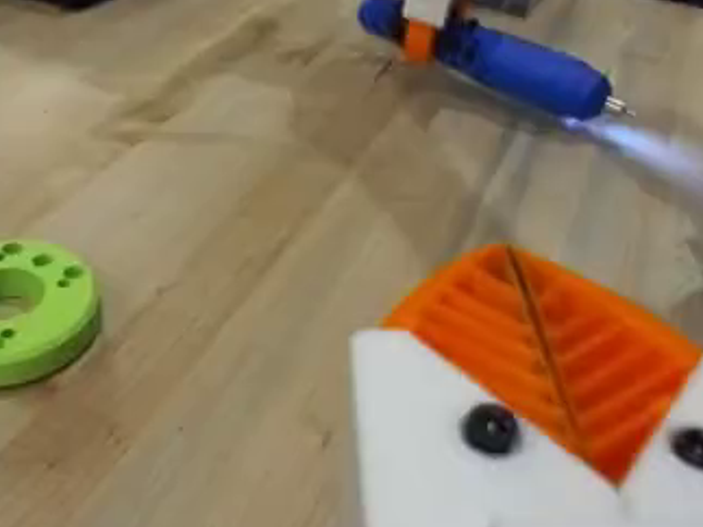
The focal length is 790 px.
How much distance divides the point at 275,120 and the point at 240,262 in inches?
6.47

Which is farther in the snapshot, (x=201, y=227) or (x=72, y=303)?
(x=201, y=227)

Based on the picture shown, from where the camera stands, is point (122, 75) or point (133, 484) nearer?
point (133, 484)

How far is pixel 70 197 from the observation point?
0.475 metres

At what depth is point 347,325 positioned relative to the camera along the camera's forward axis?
1.370ft

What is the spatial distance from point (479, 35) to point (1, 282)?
404 mm

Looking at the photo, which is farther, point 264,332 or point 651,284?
point 651,284

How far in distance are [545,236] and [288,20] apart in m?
0.348

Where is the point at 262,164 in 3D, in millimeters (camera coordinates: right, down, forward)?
(-60, -66, 528)

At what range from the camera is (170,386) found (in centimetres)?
37.0

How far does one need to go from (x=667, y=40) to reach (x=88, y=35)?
1.777 ft

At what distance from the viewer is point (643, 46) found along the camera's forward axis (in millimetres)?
761

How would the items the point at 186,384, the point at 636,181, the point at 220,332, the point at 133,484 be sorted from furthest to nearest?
the point at 636,181
the point at 220,332
the point at 186,384
the point at 133,484

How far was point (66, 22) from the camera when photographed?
66.4cm

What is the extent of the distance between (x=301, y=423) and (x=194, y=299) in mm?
97

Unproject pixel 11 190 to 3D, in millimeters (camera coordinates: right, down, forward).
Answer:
(-206, -44, 472)

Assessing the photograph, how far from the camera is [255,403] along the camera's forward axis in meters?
0.368

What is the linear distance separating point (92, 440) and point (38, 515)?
4.0cm

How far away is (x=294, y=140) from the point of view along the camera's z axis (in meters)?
0.555

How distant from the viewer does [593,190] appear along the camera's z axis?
549 millimetres

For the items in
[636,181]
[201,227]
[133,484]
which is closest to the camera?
[133,484]

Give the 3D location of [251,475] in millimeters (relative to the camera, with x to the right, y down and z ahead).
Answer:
(-43, 90, 338)

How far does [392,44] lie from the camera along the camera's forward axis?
0.704 meters
